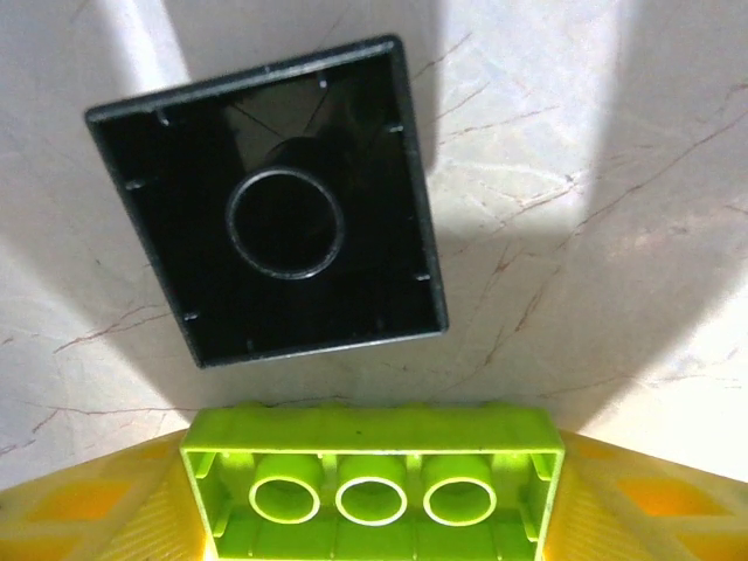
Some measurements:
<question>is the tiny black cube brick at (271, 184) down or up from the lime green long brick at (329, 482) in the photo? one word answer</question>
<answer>up</answer>
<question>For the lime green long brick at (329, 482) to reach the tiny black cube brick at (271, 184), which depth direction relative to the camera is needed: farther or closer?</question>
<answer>closer</answer>
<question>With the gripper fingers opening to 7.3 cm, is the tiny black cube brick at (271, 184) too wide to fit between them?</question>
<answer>no</answer>
